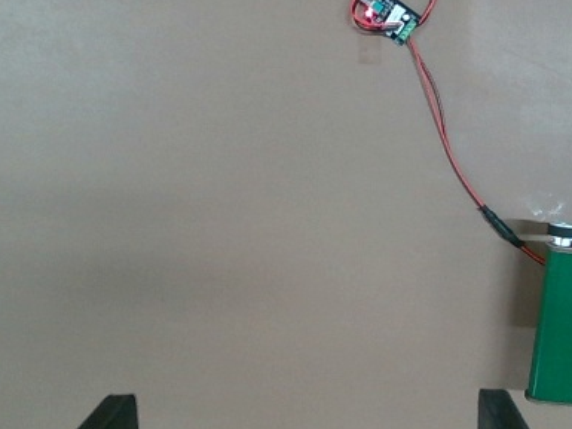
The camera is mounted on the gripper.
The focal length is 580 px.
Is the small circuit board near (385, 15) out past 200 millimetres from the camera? Yes.
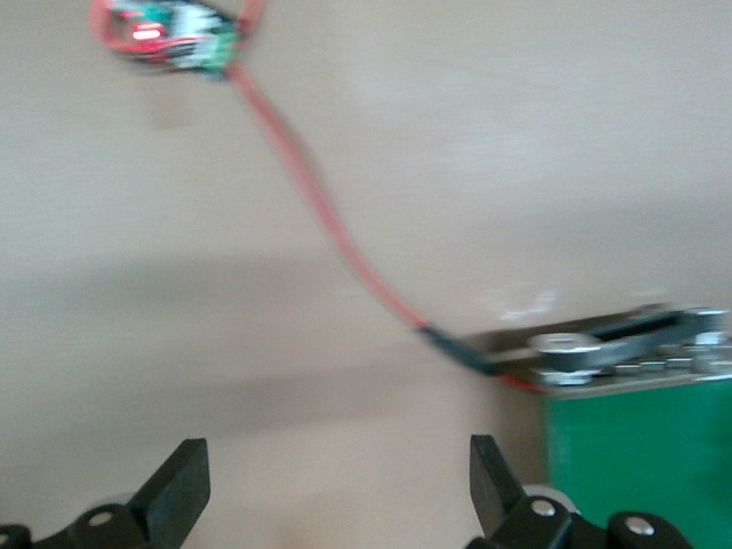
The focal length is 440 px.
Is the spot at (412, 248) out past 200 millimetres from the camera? Yes.
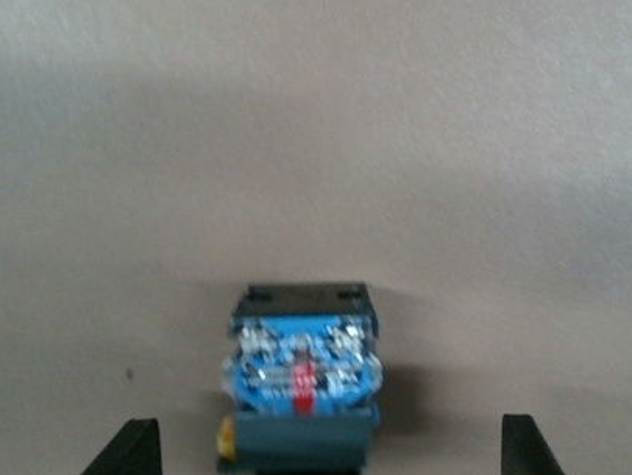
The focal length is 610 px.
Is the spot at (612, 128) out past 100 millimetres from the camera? Yes.
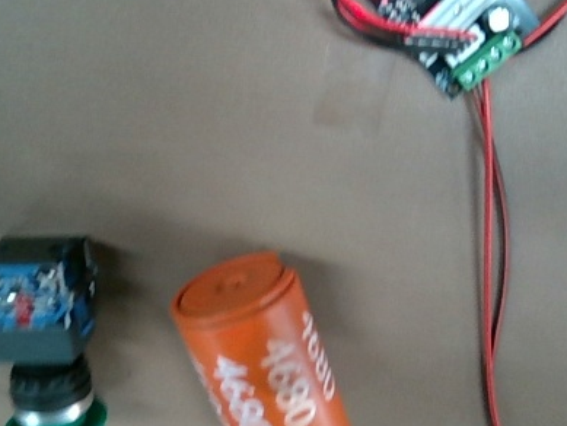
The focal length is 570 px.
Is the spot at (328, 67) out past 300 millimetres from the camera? No.
